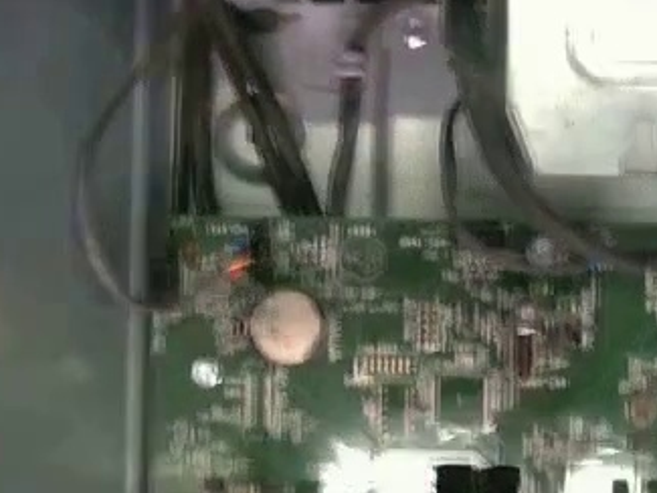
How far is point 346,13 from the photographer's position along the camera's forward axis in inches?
9.26

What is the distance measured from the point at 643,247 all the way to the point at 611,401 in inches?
1.73

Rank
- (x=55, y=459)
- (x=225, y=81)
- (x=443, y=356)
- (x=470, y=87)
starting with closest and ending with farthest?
(x=470, y=87)
(x=55, y=459)
(x=443, y=356)
(x=225, y=81)

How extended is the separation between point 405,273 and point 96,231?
0.08 m

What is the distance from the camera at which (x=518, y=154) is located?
0.485 ft

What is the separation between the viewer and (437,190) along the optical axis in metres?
0.24

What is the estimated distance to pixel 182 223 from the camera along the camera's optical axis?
0.23 m

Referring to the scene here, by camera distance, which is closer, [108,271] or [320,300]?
[108,271]

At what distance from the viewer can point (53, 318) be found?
18.5cm

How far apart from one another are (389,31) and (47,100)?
0.338 ft

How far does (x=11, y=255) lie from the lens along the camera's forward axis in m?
0.16

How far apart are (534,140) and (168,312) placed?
0.429 feet

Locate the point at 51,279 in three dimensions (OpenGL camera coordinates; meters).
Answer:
(-0.059, -0.007, -0.182)

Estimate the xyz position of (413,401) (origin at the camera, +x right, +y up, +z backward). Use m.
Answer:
(0.024, -0.043, -0.228)

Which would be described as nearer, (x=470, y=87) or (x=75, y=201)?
(x=470, y=87)

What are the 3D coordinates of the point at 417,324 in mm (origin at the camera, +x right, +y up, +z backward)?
(25, -22, -227)

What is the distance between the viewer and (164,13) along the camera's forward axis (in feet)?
0.76

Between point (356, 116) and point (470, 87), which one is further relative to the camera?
point (356, 116)

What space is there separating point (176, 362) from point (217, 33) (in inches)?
3.78

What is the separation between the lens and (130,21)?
0.721 ft

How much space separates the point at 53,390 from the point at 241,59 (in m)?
0.11

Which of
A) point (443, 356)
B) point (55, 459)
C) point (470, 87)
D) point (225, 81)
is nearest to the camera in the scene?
point (470, 87)

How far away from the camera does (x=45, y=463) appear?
0.18m
